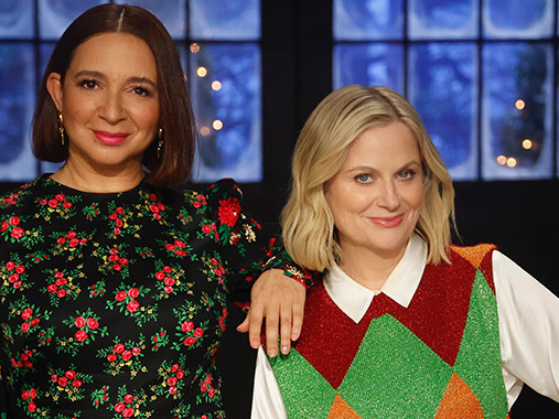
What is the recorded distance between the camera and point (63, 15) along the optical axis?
3.26 metres

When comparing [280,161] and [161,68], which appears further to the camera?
[280,161]

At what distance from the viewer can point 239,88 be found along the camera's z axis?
3355 millimetres

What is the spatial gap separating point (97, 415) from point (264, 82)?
201cm

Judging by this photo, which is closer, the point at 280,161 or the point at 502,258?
the point at 502,258

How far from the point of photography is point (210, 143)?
3.39 metres

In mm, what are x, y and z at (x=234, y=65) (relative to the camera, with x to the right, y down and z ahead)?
(-184, -584, 3349)

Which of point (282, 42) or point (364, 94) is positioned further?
point (282, 42)

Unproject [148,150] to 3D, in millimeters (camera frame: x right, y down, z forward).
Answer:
(-291, -131, 1827)

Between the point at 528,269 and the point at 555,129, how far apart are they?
597mm

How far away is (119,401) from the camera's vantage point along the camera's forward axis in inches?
61.8

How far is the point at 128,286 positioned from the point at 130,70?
0.43 m

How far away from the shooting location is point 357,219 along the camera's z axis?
166cm

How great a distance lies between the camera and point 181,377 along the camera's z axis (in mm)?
1619

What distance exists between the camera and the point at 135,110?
5.40ft

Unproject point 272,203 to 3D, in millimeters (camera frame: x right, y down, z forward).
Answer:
(-27, -25, 3355)

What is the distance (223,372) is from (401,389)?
1.82 metres

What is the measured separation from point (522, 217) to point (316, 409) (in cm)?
200

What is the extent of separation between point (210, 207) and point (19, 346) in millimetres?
504

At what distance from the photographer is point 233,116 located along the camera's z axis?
337 cm

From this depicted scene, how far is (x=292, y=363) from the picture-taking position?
1.70m
